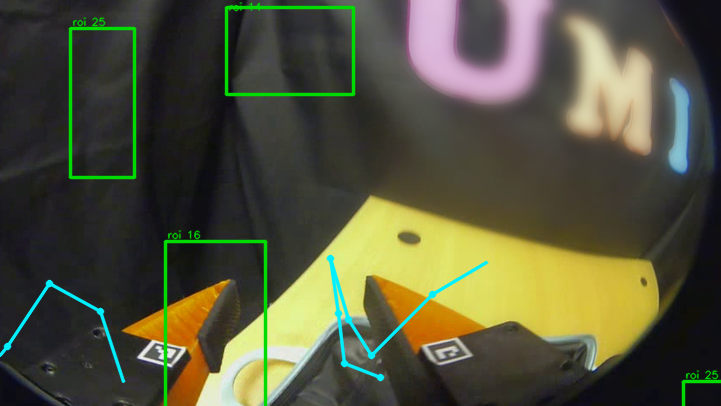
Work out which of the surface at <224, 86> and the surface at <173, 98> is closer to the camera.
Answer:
The surface at <173, 98>
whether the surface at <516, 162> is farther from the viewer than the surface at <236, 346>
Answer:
Yep
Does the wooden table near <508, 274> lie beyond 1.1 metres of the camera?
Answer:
Nope
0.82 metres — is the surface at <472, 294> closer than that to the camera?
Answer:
Yep
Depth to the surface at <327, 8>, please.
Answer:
0.462 metres
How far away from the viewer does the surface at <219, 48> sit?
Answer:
0.464 metres
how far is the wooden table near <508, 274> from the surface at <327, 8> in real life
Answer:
0.738 metres
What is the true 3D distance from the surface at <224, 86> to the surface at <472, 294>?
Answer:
0.725 metres
